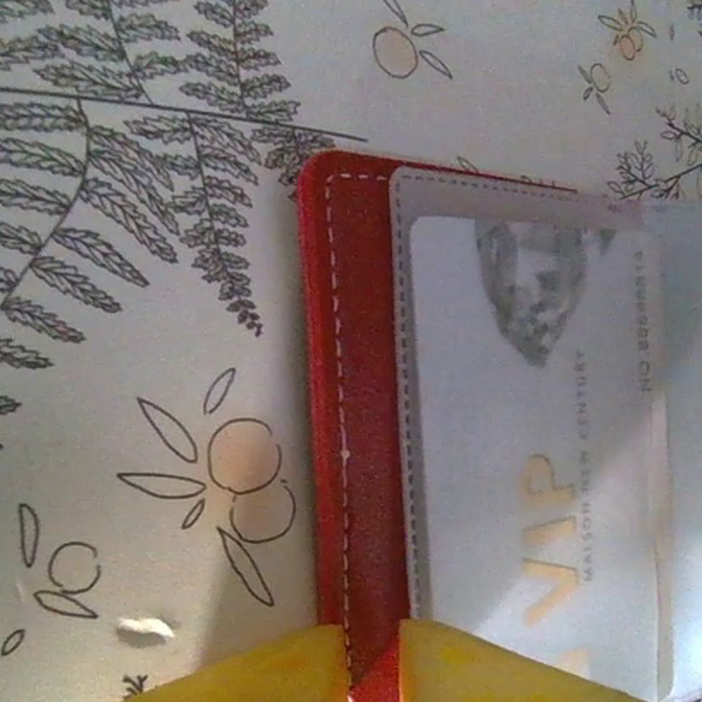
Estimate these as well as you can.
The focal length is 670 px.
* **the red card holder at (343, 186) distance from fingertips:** 0.065 meters.
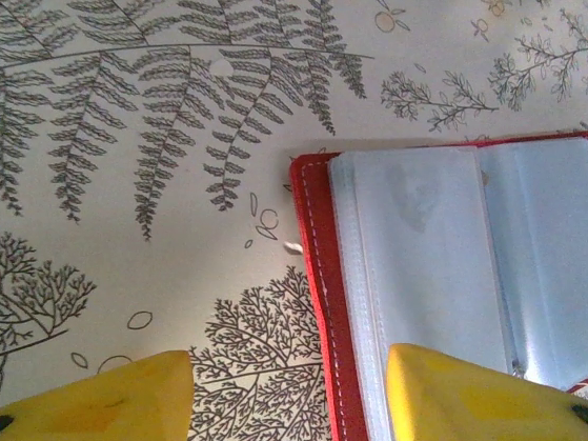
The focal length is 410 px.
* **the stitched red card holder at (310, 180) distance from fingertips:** 0.053 meters.
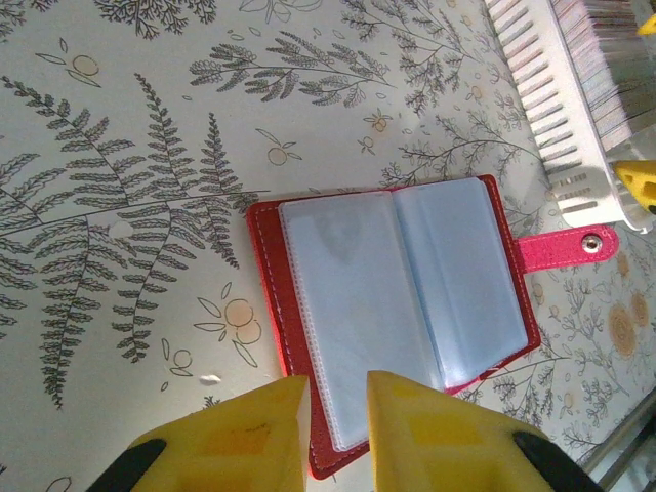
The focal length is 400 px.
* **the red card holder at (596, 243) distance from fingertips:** 0.196 meters.
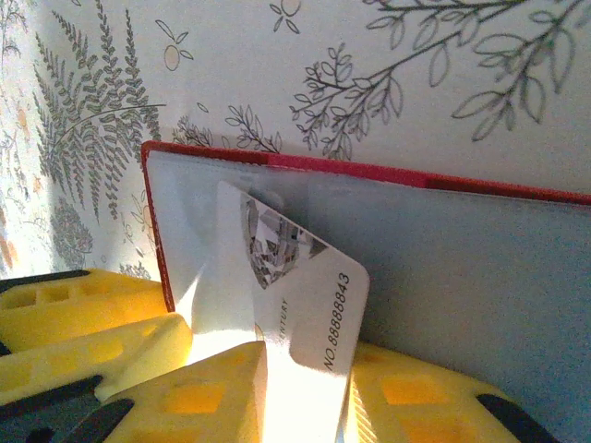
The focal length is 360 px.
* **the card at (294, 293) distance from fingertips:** 0.019 meters.
